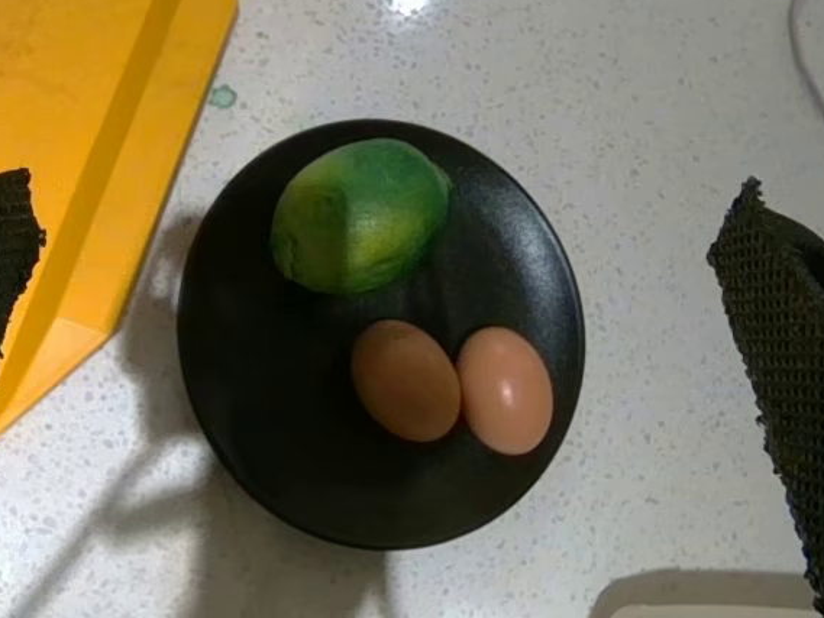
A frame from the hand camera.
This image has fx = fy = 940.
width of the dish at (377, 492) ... 8 inches
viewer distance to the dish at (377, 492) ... 17 inches
